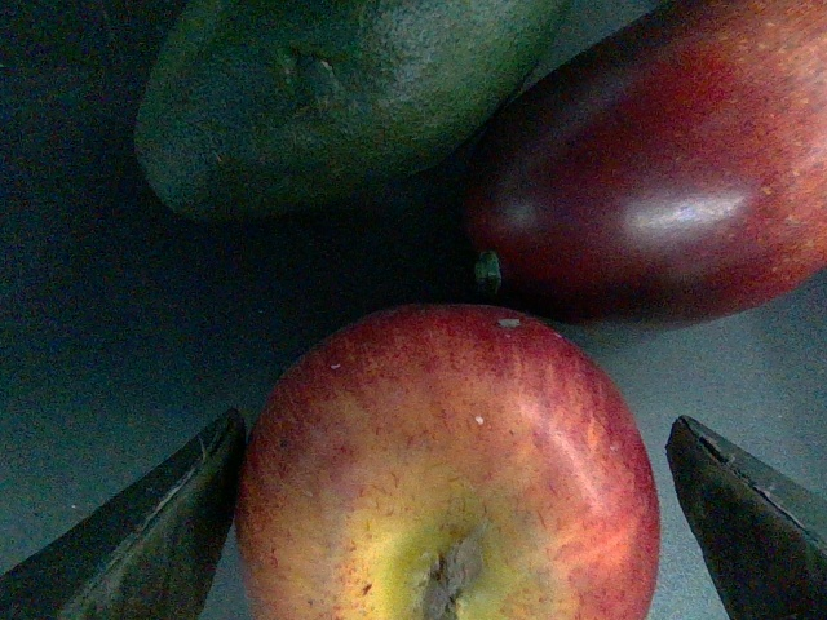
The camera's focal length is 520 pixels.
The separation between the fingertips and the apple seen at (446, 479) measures 3.0 centimetres.
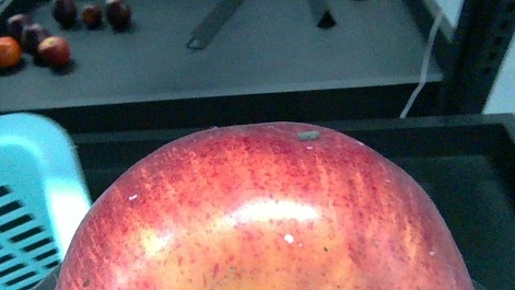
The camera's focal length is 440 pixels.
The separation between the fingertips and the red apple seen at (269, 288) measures 4.6 centimetres.
